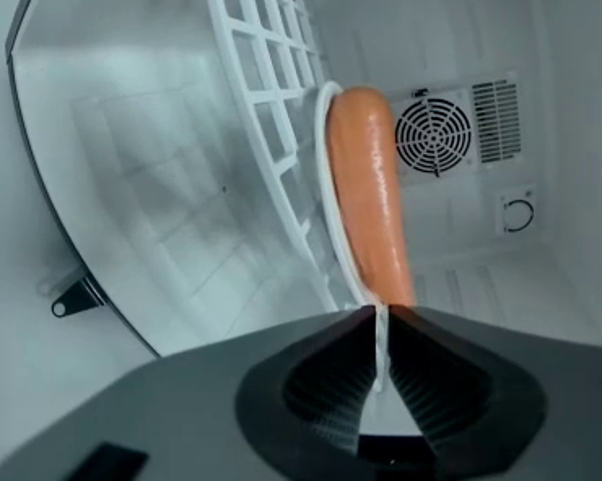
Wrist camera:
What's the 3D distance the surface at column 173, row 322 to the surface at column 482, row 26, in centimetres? 41.9 centimetres
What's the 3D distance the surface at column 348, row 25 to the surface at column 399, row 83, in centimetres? 8.5 centimetres
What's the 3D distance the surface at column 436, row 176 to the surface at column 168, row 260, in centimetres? 29.6 centimetres
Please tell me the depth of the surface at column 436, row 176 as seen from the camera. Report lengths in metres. 0.245 metres
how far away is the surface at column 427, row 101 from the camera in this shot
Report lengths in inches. 8.0 inches
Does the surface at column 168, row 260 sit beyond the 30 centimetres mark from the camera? nope
